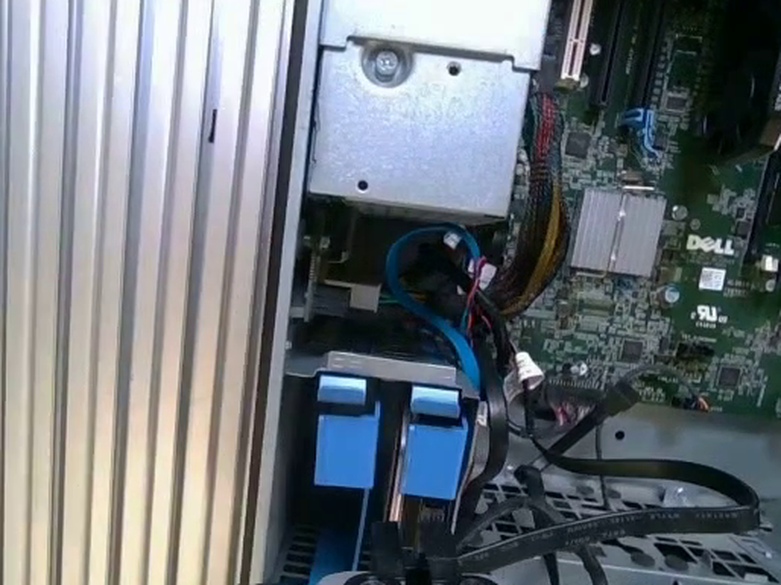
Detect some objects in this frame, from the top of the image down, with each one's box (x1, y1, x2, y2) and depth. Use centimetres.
1. multicolored wire bundle: [491, 91, 571, 319]; 25.2 cm
2. blue cable: [384, 225, 482, 391]; 24.6 cm
3. black flat cable: [457, 345, 511, 527]; 24.2 cm
4. black flat cable: [459, 441, 760, 571]; 17.3 cm

